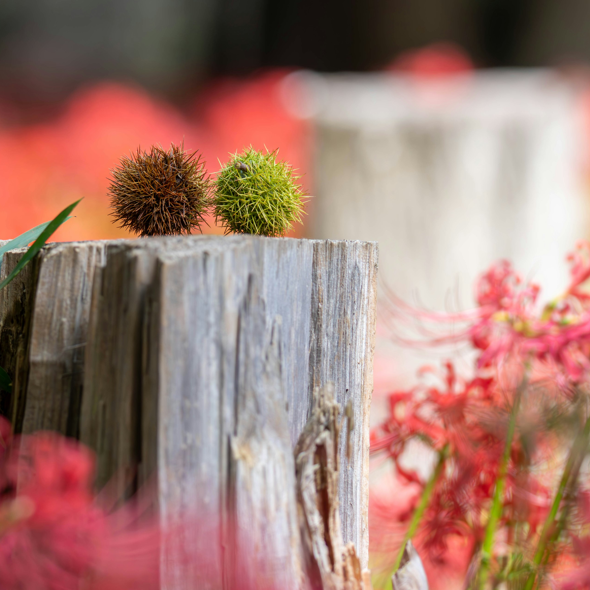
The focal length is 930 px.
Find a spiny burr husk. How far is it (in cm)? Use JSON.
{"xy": [160, 191], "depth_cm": 55.1}
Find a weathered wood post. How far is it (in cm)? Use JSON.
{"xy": [48, 333], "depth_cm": 51.9}
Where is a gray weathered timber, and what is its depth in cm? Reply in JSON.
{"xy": [228, 382], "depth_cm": 50.6}
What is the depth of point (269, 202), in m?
0.566
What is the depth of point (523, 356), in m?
0.633
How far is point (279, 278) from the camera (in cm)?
53.7
